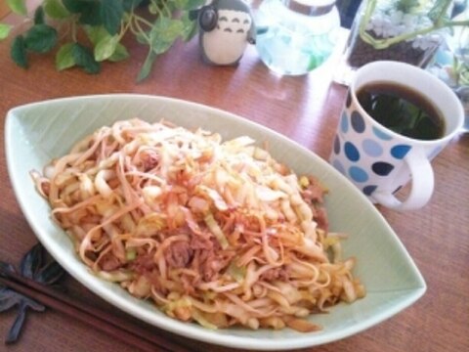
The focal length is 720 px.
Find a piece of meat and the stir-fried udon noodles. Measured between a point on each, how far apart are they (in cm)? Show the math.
Piece of meat: pixel (275, 275), depth ≈ 45.3 cm
Stir-fried udon noodles: pixel (201, 227), depth ≈ 45.2 cm
Difference across the image ≈ 5.5 cm
Depth difference = 45.3 - 45.2 = 0.1 cm
Straight-line distance = √(difference across the image² + depth difference²) = √(5.5² + 0.1²) = 5.5 cm
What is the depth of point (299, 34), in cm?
61.0
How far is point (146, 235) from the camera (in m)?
0.449
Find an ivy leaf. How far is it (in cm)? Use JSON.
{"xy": [164, 33], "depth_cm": 57.5}
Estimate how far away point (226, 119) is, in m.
0.522
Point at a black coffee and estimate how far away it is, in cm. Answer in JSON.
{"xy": [402, 110], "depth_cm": 51.1}
